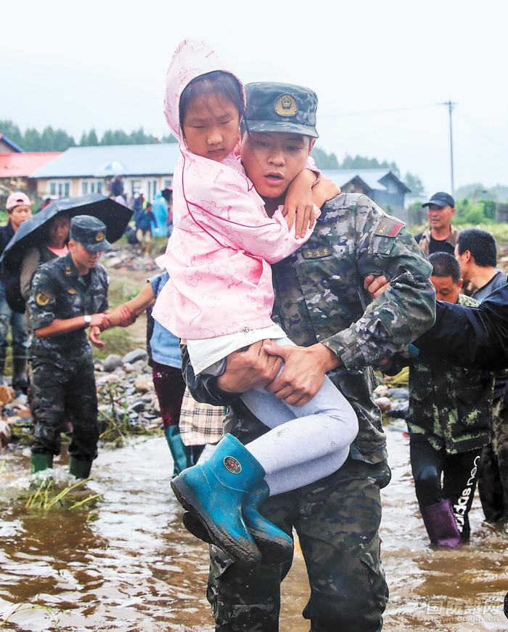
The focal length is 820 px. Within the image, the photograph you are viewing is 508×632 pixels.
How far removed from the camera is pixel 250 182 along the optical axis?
2.71 m

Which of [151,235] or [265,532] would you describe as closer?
[265,532]

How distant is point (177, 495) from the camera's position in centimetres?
247

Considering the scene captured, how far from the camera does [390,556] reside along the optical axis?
4.92 meters

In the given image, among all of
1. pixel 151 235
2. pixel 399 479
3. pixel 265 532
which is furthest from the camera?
pixel 151 235

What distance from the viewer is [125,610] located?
13.2 ft

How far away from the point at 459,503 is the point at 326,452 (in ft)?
8.94

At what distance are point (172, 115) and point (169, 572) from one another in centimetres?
288

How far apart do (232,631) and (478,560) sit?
2.46 metres

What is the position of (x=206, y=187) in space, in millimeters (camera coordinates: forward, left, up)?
(2578, 150, 404)

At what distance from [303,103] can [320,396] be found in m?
0.97

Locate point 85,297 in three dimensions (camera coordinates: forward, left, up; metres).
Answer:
(6.46, 1.33, 0.15)

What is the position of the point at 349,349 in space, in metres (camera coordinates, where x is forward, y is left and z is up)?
(2.57, -0.30, -0.11)

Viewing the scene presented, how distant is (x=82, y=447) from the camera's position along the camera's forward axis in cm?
651

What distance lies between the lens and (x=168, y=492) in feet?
22.1

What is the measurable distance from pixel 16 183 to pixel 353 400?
26968 mm

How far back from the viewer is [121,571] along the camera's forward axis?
4680 millimetres

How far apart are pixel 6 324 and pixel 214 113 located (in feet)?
25.1

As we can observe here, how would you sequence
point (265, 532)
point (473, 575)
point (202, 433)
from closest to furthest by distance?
point (265, 532) → point (473, 575) → point (202, 433)

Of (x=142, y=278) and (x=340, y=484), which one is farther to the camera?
(x=142, y=278)

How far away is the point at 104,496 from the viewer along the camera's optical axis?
6.52 metres

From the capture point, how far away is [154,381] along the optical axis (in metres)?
6.19

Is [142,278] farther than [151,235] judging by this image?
No
